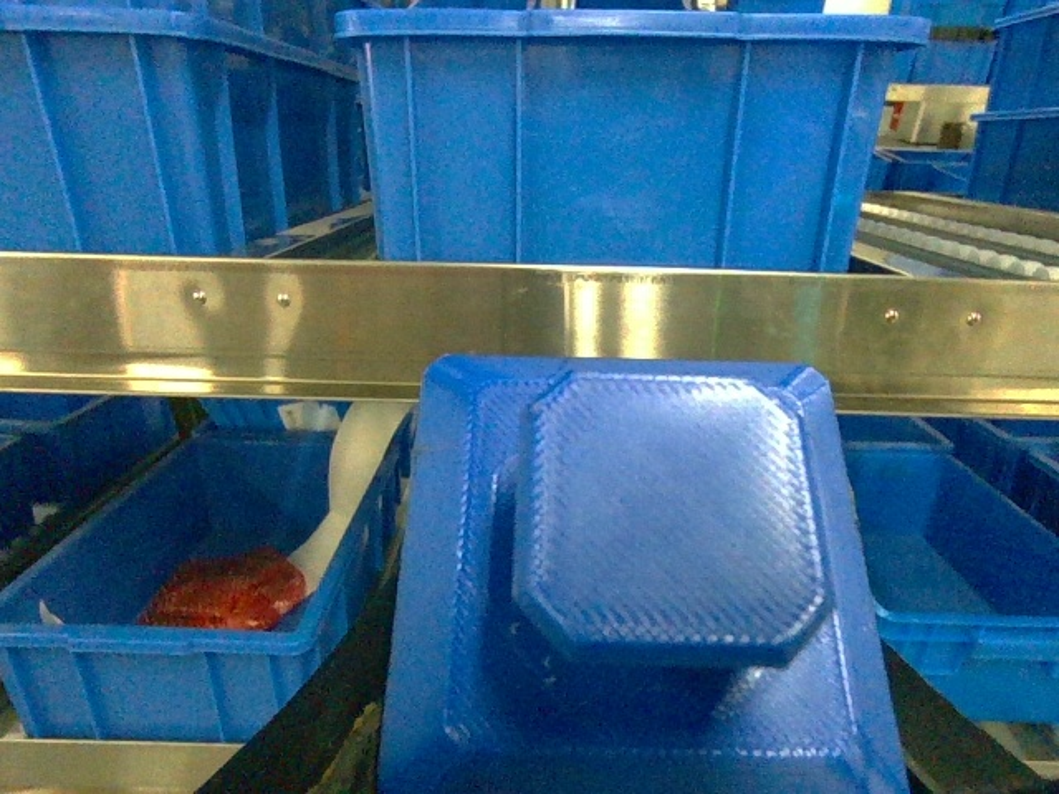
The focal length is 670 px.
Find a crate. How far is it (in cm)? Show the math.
Location: (505, 161)
Endpoints: (367, 134), (870, 144)
Size in the image = √((870 − 367)² + (144 − 134)²) = 503 px
Physical size ≈ 30.9 cm
Depth = focal length × physical size ÷ size in the image = 670 × 30.9 ÷ 503 = 41.2 cm
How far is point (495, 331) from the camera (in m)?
0.43
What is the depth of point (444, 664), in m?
0.06
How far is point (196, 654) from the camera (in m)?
0.67
